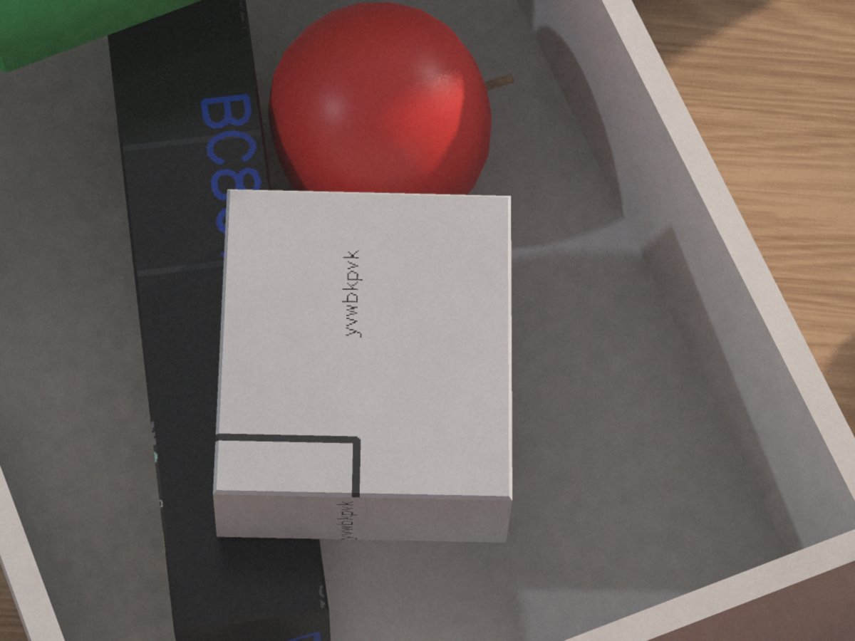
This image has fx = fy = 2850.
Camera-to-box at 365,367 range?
It's roughly 69.2 cm from the lens.

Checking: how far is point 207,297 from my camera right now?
Roughly 73.1 cm.

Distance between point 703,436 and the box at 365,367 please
roughly 11.6 cm

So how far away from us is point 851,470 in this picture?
68.1 cm or so.

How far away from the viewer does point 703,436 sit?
I'd say 76.3 cm.

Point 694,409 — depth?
About 76.7 cm.

